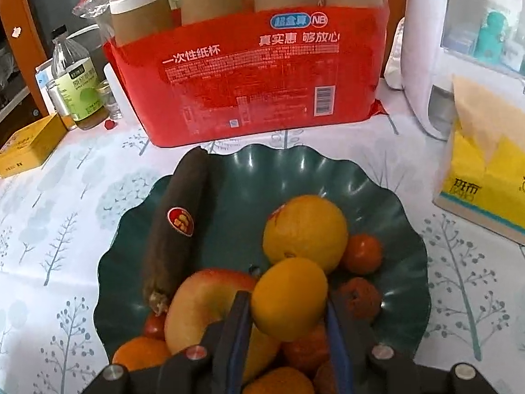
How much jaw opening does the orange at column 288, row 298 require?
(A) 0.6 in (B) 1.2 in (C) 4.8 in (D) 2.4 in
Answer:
(B) 1.2 in
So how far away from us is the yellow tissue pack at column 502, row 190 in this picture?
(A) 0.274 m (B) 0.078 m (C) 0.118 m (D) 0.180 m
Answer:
(D) 0.180 m
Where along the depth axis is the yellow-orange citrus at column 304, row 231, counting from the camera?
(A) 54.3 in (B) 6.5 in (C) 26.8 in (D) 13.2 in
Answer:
(B) 6.5 in
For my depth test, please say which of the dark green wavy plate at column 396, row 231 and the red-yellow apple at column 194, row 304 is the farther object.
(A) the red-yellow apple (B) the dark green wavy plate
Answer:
(B) the dark green wavy plate
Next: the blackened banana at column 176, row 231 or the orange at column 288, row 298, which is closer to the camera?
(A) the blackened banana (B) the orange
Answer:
(B) the orange
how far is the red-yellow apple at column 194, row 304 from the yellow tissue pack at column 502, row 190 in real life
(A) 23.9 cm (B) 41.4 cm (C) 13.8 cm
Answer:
(A) 23.9 cm
